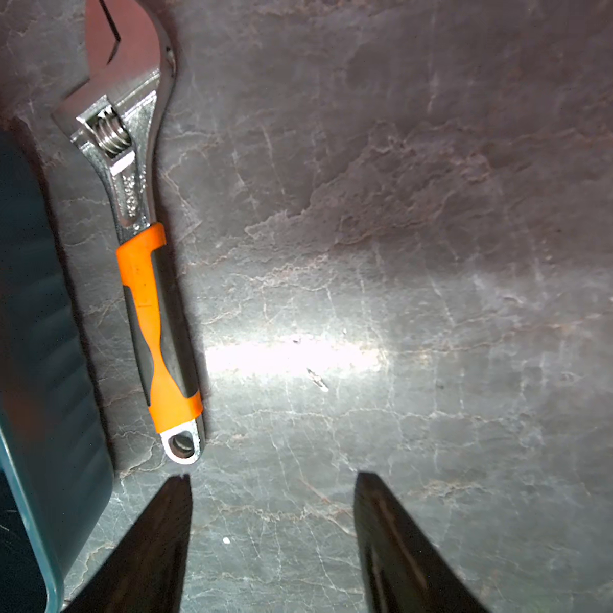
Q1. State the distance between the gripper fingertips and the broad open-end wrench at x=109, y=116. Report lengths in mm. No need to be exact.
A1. 143 millimetres

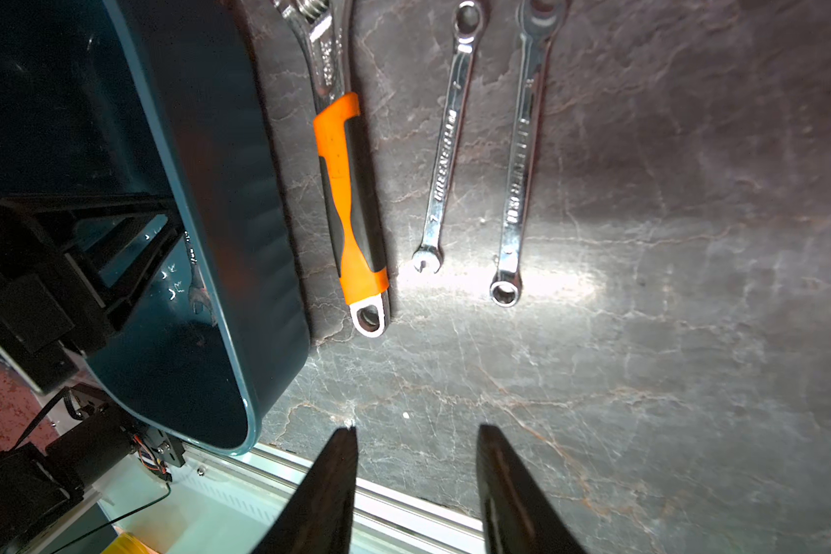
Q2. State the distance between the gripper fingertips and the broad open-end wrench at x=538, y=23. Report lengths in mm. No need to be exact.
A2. 139 millimetres

